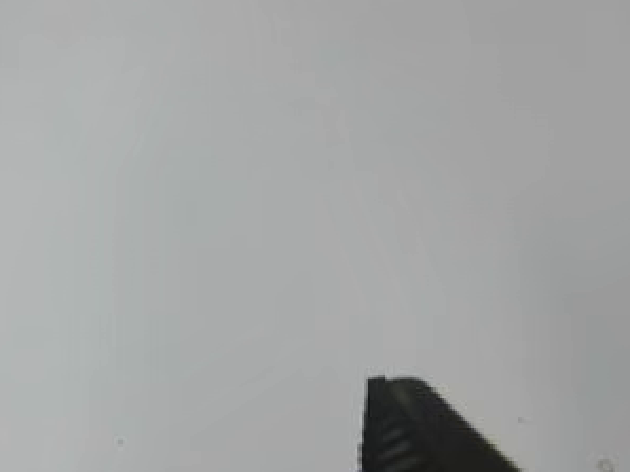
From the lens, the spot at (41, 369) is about 37.4 centimetres away.
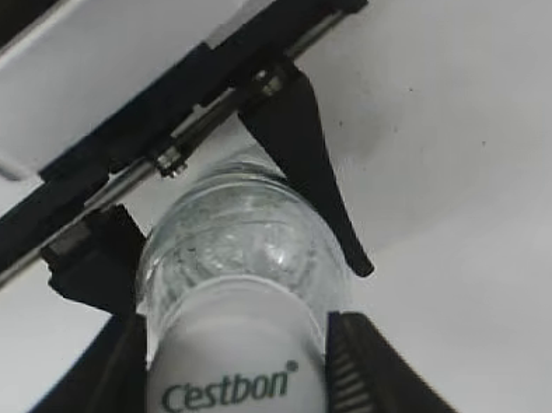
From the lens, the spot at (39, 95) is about 13.1 centimetres away.
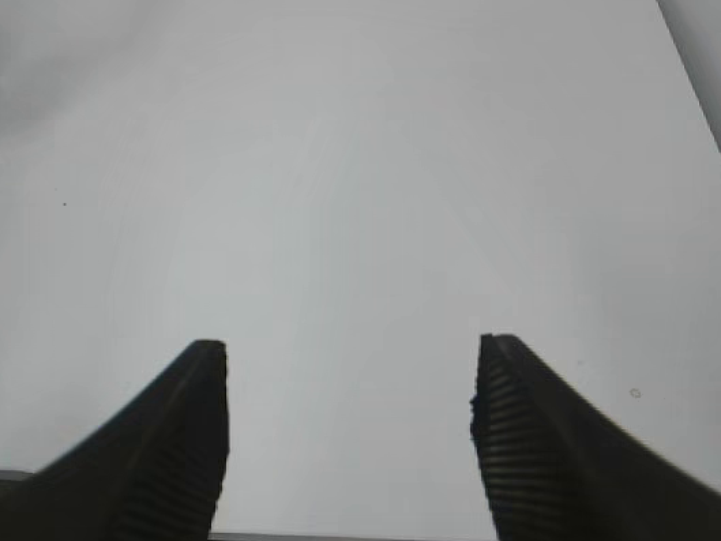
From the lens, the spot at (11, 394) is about 34.6 centimetres away.
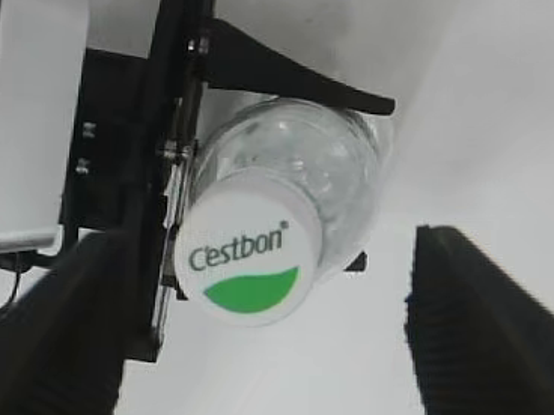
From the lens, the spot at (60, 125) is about 19.3 centimetres away.
